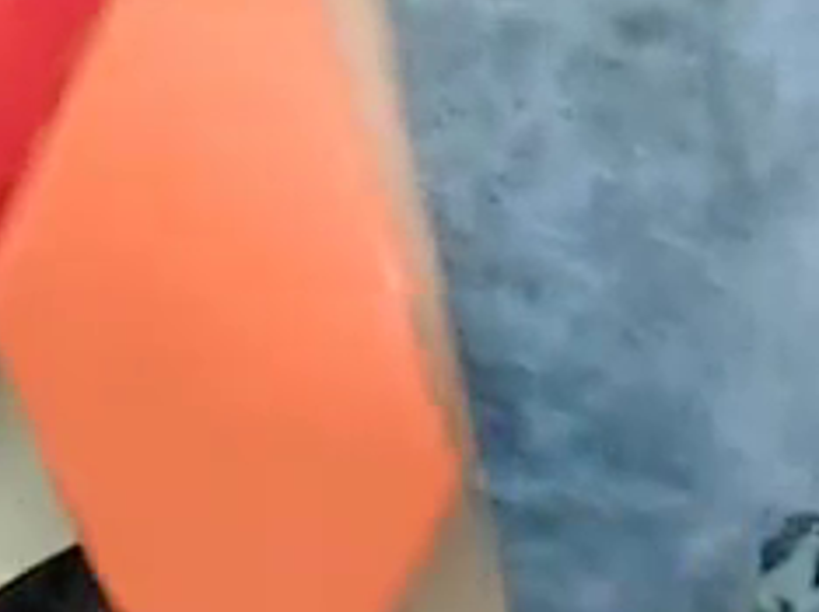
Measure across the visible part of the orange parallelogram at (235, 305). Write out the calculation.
Real span ≈ 3.1 cm
Endpoints: (23, 394), (424, 227)
Span in pixels = √((424 − 23)² + (394 − 227)²) = 434 px
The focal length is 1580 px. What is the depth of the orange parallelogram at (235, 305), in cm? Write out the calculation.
Depth = focal length × real span / span in pixels = 1580 × 3.1 / 434 = 11.3 cm
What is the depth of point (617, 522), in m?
0.126
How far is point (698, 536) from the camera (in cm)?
12.7
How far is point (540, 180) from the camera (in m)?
0.114
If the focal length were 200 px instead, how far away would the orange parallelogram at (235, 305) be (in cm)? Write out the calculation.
Depth = focal length × real span / span in pixels = 200 × 3.1 / 434 = 1.4 cm
